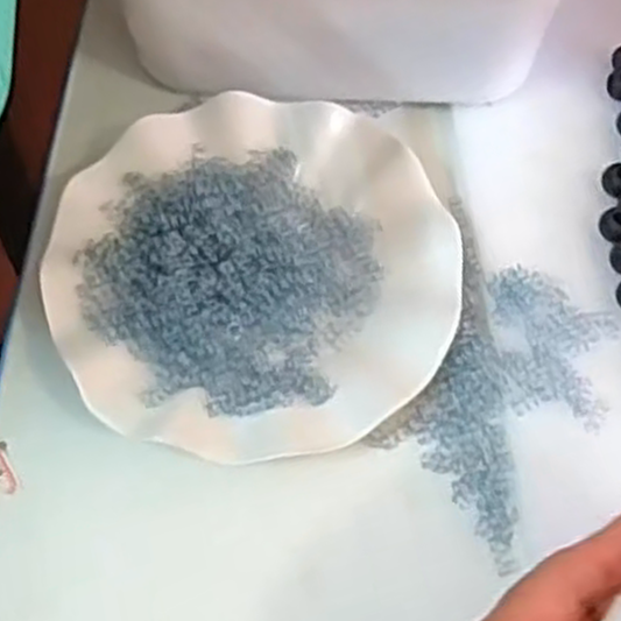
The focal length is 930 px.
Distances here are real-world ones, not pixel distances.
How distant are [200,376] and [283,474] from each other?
0.054 m

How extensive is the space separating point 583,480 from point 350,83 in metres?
0.219

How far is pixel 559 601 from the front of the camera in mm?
307

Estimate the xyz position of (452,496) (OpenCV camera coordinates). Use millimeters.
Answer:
(60, 77, 397)

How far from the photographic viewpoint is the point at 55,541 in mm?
387

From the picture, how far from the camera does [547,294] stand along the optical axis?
431mm

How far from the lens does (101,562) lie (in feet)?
1.260

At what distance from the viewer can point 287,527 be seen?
38.6cm

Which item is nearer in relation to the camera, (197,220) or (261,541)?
(261,541)

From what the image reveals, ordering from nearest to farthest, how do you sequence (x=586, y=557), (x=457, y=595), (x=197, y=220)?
(x=586, y=557) < (x=457, y=595) < (x=197, y=220)

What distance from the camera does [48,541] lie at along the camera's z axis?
1.268 feet

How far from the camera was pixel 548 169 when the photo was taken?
0.473 m

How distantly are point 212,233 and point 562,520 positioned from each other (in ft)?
0.636

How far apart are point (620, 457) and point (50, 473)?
240 mm

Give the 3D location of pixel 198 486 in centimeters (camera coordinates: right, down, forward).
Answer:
(-4.7, 7.3, 39.7)

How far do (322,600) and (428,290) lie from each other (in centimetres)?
14.0

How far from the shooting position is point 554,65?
0.502 m

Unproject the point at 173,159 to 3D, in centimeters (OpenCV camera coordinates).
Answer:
(-6.8, -7.5, 45.3)

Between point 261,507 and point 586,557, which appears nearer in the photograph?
point 586,557

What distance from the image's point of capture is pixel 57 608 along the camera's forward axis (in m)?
0.374

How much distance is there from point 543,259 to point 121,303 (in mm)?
200

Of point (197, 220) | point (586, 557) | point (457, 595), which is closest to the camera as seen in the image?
point (586, 557)

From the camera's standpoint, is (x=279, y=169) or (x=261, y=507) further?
(x=279, y=169)
